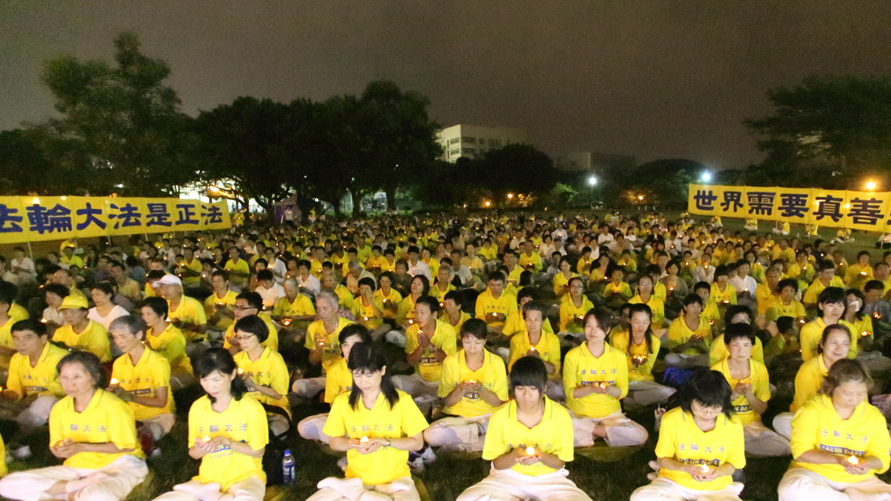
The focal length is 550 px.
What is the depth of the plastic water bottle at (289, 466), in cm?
469.5
